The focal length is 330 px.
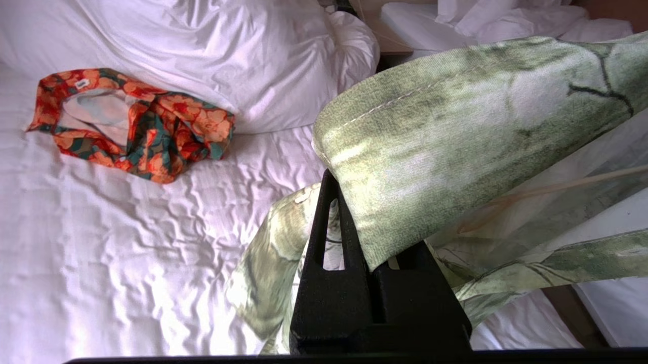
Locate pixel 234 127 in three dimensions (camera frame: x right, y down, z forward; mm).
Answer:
(-235, -153, 861)

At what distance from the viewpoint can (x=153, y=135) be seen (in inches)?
28.62

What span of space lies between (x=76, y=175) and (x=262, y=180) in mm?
403

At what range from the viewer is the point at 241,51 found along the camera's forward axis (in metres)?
0.803

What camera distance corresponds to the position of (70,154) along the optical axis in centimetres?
73.3

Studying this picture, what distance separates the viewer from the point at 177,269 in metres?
0.630

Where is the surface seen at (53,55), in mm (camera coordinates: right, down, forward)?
(-658, -317, 791)

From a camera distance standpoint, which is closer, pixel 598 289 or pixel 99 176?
pixel 99 176

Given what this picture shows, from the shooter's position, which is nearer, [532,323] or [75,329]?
[75,329]

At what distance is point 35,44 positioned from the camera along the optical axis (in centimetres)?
79.0

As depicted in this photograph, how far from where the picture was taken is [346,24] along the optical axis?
1223mm

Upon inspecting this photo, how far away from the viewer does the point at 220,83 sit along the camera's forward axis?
0.809 meters

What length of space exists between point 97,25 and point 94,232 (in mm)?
506

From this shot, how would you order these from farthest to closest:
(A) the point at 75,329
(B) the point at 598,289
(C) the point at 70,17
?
1. (B) the point at 598,289
2. (C) the point at 70,17
3. (A) the point at 75,329

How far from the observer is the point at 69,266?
0.589m

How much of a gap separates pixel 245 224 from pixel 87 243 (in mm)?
299

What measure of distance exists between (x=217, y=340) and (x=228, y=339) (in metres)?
0.018

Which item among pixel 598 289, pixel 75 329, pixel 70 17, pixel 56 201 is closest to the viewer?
pixel 75 329

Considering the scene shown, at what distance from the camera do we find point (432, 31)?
67.12 inches

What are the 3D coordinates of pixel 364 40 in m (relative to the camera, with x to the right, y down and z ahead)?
(0.148, -0.523, 1.167)

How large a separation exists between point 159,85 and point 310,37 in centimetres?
41.8

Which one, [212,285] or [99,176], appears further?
[99,176]

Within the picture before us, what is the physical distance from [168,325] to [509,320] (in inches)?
26.86
